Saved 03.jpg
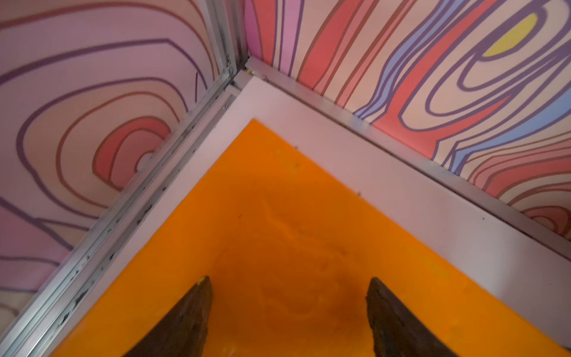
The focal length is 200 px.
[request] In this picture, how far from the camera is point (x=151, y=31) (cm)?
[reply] 19.8cm
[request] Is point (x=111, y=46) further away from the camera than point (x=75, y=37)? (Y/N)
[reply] Y
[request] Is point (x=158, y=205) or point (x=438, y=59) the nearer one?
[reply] point (x=438, y=59)
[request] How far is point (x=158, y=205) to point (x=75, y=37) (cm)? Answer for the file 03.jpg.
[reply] 14.6cm
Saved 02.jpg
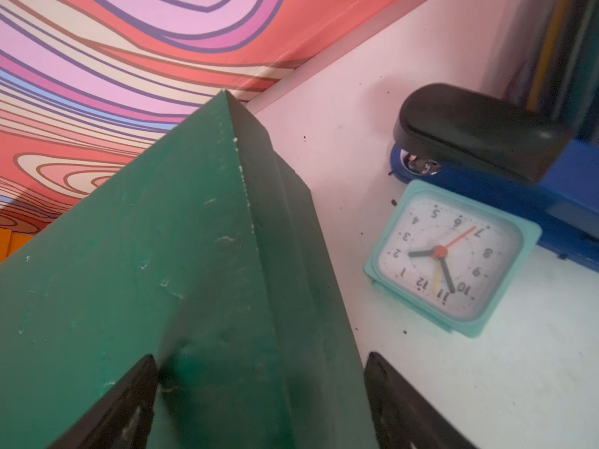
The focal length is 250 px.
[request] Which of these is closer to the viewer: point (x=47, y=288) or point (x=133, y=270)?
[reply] point (x=133, y=270)
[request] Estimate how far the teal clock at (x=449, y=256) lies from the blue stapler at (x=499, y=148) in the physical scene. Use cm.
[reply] 5.2cm
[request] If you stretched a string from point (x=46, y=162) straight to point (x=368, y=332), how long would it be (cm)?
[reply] 40.0cm
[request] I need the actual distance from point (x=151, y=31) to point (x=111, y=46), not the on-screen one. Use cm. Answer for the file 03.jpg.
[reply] 4.2cm
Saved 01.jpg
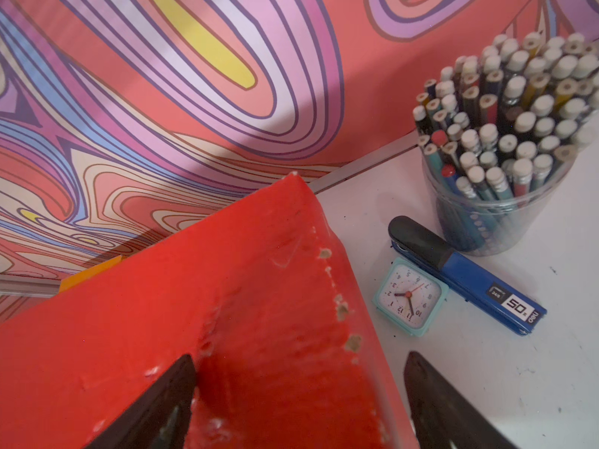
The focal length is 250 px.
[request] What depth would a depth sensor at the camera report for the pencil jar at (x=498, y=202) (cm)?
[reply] 15.0cm
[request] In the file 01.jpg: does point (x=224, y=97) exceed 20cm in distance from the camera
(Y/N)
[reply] Y
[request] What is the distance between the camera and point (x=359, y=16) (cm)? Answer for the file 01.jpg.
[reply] 23.8cm
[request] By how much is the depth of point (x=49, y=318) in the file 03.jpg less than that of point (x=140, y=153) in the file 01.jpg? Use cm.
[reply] 12.8cm
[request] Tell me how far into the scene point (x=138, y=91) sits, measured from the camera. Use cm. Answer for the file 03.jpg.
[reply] 21.7cm
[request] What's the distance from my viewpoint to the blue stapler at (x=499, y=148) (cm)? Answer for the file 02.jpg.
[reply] 12.7cm
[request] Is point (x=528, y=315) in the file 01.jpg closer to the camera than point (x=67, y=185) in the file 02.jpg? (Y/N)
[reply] Y
